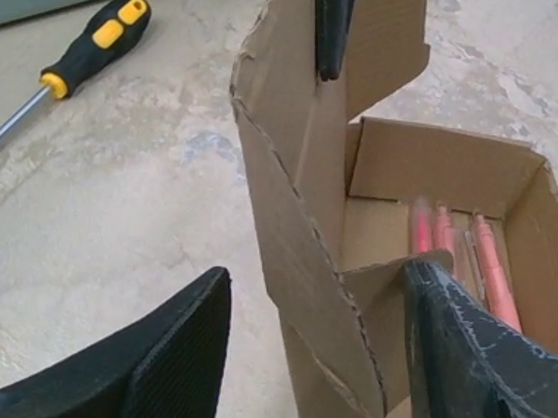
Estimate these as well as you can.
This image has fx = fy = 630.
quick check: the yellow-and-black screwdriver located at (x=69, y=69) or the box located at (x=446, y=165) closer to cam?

The box

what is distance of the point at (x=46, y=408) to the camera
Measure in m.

Around 0.08 meters

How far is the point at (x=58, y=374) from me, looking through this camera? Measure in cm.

Around 9 centimeters

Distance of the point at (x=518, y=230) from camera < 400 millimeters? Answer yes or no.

Yes

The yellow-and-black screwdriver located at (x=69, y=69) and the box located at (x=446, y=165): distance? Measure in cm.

Around 24 centimeters

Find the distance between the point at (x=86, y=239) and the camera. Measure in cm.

Around 33 centimeters

